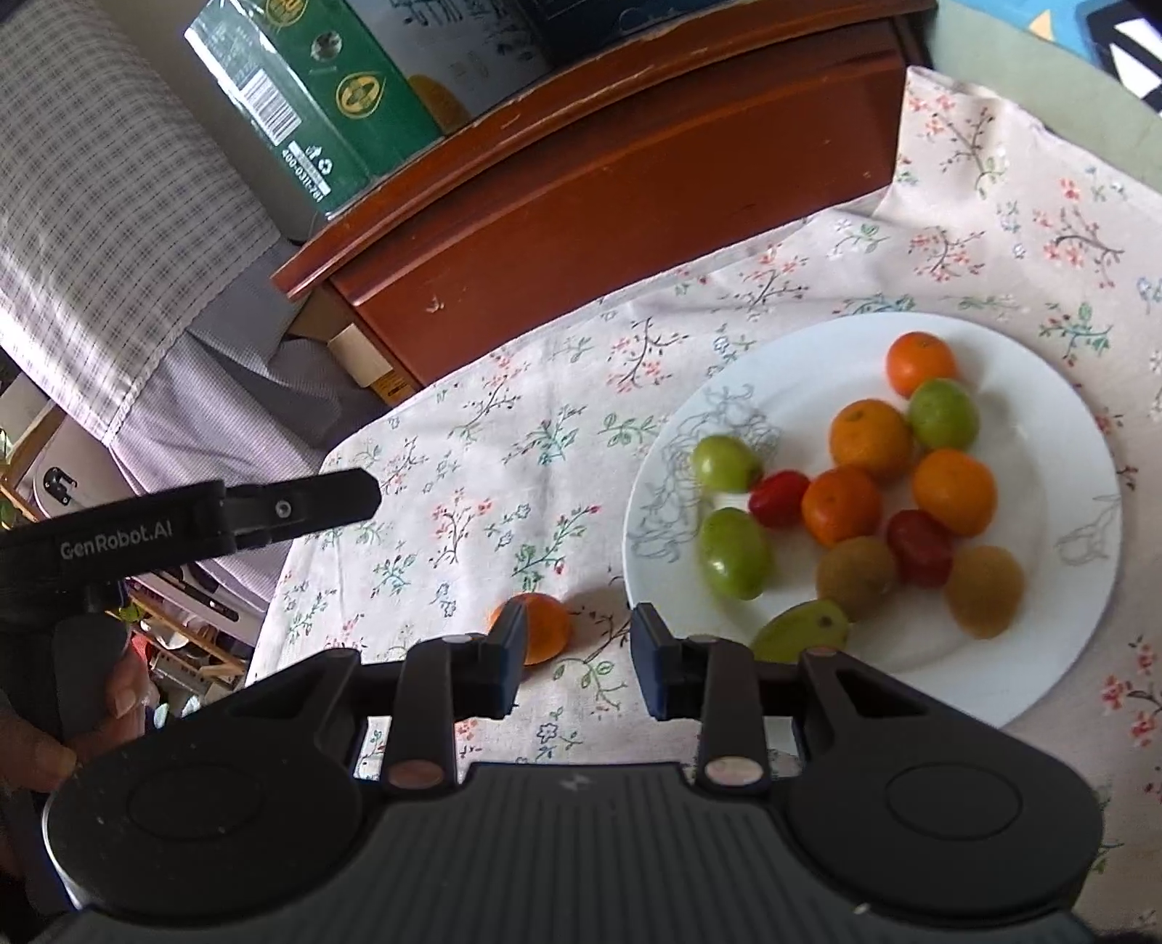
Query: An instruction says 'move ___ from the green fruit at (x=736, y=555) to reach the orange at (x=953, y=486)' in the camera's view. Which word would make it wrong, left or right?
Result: left
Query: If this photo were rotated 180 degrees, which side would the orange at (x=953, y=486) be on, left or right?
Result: left
